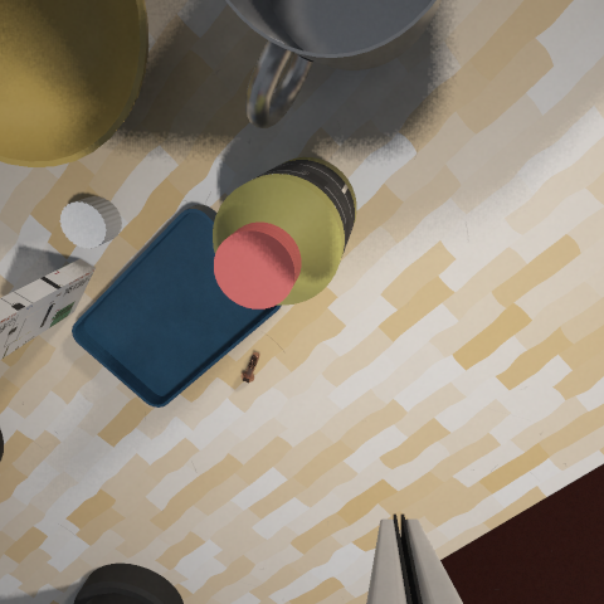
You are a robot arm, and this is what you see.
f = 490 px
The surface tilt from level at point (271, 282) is 0 degrees.
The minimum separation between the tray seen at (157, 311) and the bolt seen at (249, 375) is 12 millimeters.
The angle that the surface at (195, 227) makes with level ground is 0 degrees.
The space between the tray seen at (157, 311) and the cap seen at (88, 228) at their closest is 19 millimeters.
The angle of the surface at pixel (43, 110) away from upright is 57 degrees.
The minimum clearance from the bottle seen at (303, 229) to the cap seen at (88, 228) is 87 millimeters.
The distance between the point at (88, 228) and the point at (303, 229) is 162 millimeters.
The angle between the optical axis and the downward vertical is 25 degrees.
